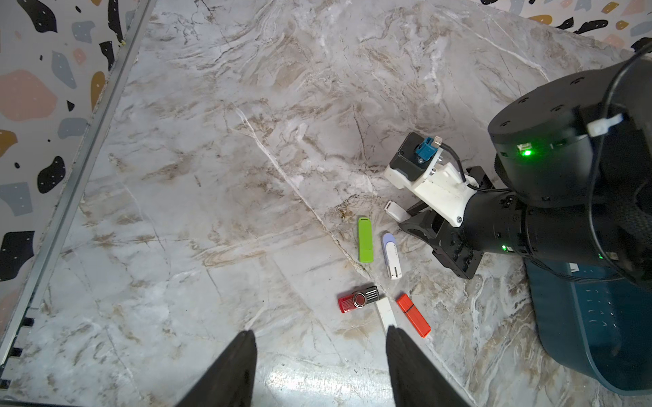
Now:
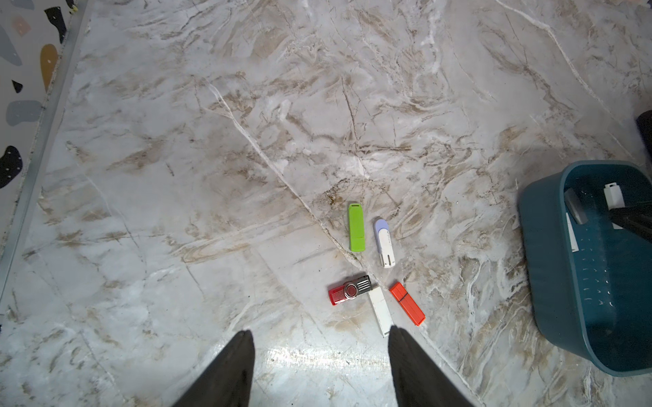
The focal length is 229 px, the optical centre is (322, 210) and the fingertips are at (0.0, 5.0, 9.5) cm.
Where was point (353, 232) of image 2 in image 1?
[362, 244]
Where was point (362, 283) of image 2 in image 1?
[370, 292]
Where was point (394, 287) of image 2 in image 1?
[401, 299]
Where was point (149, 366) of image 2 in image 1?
[166, 365]
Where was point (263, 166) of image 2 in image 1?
[281, 181]
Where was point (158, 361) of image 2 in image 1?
[174, 359]
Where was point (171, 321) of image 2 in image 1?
[189, 321]
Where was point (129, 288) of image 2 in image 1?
[153, 288]
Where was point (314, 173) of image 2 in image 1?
[326, 188]
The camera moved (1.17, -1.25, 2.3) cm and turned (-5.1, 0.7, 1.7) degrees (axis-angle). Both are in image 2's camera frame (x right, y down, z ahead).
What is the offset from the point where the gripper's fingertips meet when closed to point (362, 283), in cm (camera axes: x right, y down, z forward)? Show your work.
Same point in image 1: (370, 292)
Lens distortion: small
Corrected for the turn = (370, 292) rotated by (5.1, -0.7, -1.7) degrees = (368, 268)
Shift in y = 268 - 283 = -15 px
Pixels from centre = 268 - 210 = 58 px
Depth = (focal length · move down - pixels from centre · move ahead) / shift = (229 · (-1.25) - 58 · 2.3) / (-15) = (-286.25 - 133.4) / (-15) = -419.65 / (-15) = 28.0 cm
Right of the camera ≈ 4.8 cm
Down from the camera ≈ 8.2 cm
Offset = (right, down, depth) - fingertips = (4.8, 8.2, 28.0) - (0.0, 5.0, 9.5) = (4.8, 3.2, 18.5) cm
Between the fingers? no
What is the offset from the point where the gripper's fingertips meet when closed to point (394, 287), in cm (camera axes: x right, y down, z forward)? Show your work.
Same point in image 1: (401, 299)
Lens distortion: small, but non-square pixels can throw off triangulation
Depth ≈ 29.1 cm
Right of the camera ≈ 9.2 cm
Down from the camera ≈ 9.2 cm
Offset = (right, down, depth) - fingertips = (9.2, 9.2, 29.1) - (0.0, 5.0, 9.5) = (9.2, 4.2, 19.6) cm
Between the fingers? no
